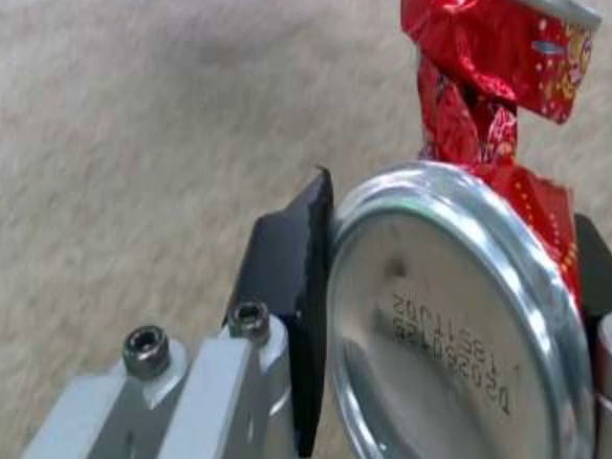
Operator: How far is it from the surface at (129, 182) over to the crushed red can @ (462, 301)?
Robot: 25.7 cm
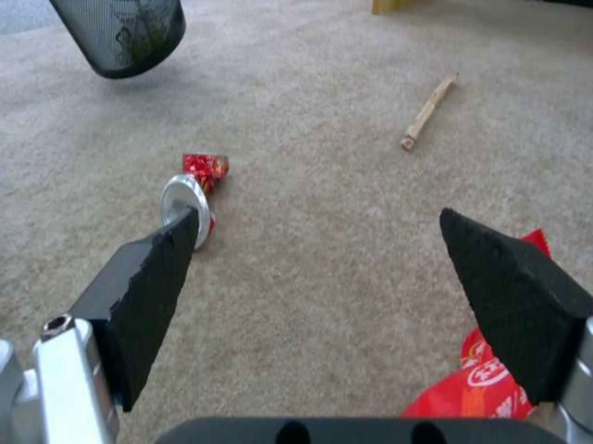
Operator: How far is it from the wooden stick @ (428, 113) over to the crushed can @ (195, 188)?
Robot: 38.0 cm
